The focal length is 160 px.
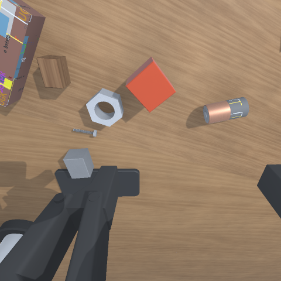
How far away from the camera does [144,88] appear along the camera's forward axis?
16.9 cm

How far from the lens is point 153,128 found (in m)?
0.24

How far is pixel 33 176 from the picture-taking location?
0.30 metres

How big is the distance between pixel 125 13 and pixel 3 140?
241 mm

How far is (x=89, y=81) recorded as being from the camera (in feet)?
0.66

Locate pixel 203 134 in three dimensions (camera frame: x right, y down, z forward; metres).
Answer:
(0.099, -0.010, 0.241)

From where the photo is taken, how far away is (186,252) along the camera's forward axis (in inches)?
18.60

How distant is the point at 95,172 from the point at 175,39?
22.5cm

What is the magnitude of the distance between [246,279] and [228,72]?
854 millimetres

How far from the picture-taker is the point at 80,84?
8.04 inches

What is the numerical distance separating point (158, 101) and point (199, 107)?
0.243 feet

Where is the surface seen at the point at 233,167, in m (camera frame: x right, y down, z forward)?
(0.170, 0.048, 0.279)

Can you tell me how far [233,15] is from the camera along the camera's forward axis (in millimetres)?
160

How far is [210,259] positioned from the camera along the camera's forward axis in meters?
0.51

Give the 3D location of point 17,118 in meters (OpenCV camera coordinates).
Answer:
(-0.163, -0.031, 0.233)

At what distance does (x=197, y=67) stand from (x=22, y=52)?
0.18 metres

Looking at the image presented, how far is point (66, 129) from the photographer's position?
9.51 inches
